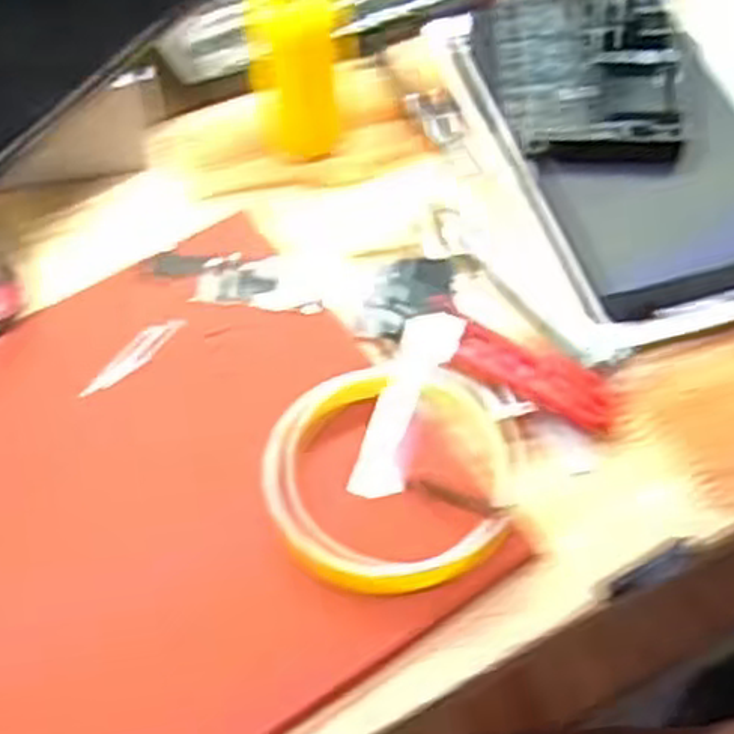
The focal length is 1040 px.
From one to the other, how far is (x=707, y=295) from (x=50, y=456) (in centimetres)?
26.4

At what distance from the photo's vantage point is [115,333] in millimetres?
406

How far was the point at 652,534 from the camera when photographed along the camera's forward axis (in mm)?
361

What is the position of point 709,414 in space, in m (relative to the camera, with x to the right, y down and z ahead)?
(0.129, 0.018, 0.388)

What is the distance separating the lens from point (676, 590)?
96.2 cm

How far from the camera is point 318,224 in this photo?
1.444 feet

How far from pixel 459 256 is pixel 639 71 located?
11.3 centimetres

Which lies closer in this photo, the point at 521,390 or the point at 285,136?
the point at 521,390

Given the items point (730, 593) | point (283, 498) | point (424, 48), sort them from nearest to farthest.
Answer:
point (283, 498) < point (424, 48) < point (730, 593)

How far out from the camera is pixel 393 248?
1.411ft

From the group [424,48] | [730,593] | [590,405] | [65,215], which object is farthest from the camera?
[730,593]

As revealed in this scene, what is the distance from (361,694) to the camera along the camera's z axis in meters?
0.328

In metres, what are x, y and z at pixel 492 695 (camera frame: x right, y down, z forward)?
(0.107, 0.280, 0.854)

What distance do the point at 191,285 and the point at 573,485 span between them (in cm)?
17.0

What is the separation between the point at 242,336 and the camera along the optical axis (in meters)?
0.405

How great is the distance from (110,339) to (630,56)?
0.249m

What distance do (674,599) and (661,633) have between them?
3.7cm

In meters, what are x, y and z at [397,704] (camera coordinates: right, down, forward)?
(0.010, 0.111, 0.329)

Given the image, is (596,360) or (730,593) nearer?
(596,360)

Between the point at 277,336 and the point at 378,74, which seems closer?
the point at 277,336

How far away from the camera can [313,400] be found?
0.373m

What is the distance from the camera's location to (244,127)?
472 millimetres

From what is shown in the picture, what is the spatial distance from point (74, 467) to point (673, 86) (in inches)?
11.36
